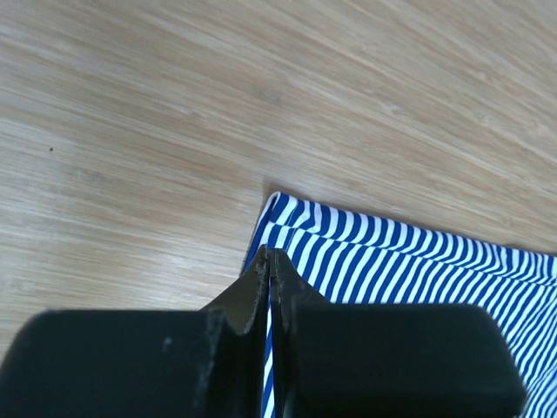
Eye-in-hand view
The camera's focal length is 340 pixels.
From the lens, the surface at <453, 150> is about 0.20 meters away.
Looking through the camera, the surface at <169, 106> is about 0.15 meters away.
The depth at the surface at <367, 255> is 0.21 meters.
The Euclidean distance from the surface at <169, 106> to the surface at <288, 75> measures 0.06 meters.
The Euclidean distance from the surface at <471, 269> to the surface at <453, 150> measures 0.09 meters.
distance from the surface at <367, 255> to the surface at <533, 286> is roughly 0.16 meters
As far as I can tell, the surface at <533, 286> is 0.27 meters from the camera.
The distance from the camera to the surface at <156, 292> comes out to 0.18 meters.
